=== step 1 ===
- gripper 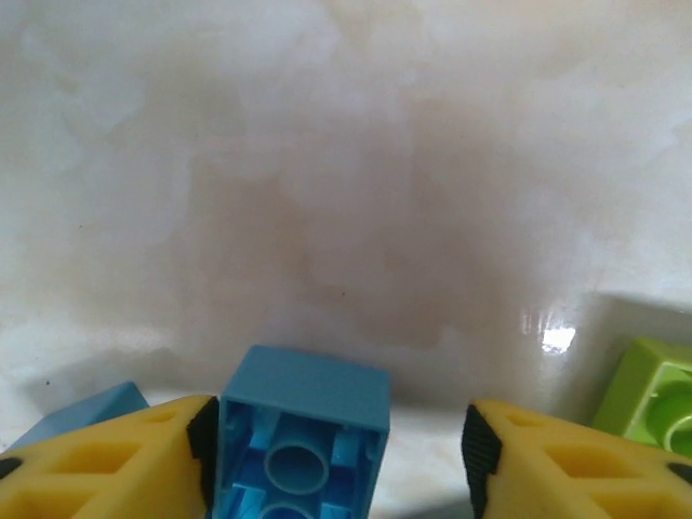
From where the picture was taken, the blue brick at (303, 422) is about 8.5 cm away.
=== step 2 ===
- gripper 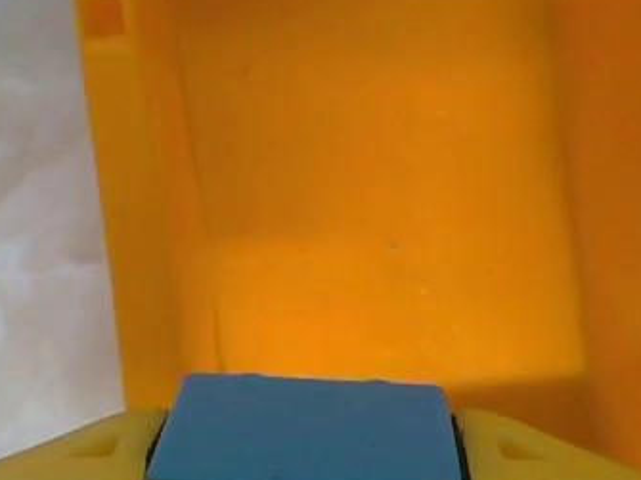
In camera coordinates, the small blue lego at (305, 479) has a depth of 7.3 cm.
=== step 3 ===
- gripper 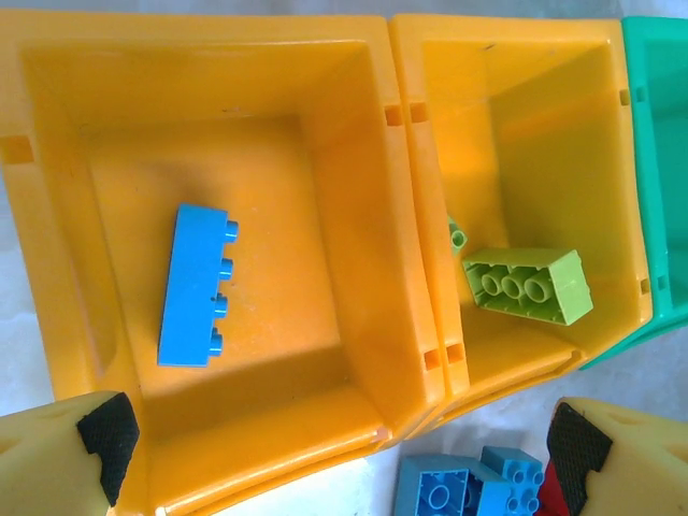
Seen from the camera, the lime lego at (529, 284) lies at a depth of 21.2 cm.
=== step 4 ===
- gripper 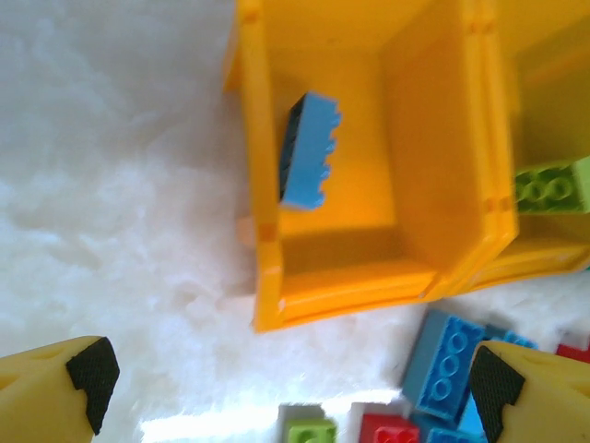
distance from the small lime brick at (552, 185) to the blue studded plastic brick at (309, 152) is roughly 16.2 cm
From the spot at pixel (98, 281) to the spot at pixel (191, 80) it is 12.9 cm.
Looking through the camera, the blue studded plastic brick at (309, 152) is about 20.0 cm away.
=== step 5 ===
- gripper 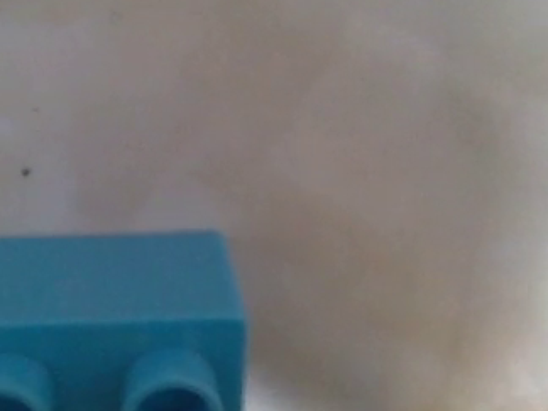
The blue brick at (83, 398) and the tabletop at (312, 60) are 4.3 cm apart.
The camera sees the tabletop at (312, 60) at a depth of 7.5 cm.
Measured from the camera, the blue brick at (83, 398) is 6.4 cm away.
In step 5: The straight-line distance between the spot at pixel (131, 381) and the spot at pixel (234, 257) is 2.5 cm.
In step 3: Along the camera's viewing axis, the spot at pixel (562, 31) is 17.5 cm out.
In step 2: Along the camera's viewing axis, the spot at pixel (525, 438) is 8.5 cm out.
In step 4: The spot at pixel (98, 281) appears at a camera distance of 20.2 cm.
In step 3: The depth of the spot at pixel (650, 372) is 32.5 cm.
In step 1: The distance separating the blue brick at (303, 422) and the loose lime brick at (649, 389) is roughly 6.8 cm.
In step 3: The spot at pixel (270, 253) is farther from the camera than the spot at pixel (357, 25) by 6.9 cm.
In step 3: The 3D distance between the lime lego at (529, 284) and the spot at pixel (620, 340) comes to 5.4 cm.
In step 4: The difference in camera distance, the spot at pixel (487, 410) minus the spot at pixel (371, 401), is -16.1 cm.
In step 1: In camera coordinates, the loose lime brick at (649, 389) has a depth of 8.3 cm.
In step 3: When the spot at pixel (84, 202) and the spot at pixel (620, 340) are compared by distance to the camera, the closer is the spot at pixel (84, 202).
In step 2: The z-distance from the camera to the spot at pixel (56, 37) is 19.1 cm.
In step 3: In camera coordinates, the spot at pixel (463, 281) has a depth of 25.2 cm.
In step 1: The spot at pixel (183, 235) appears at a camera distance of 9.5 cm.
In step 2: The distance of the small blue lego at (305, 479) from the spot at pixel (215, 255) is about 13.0 cm.
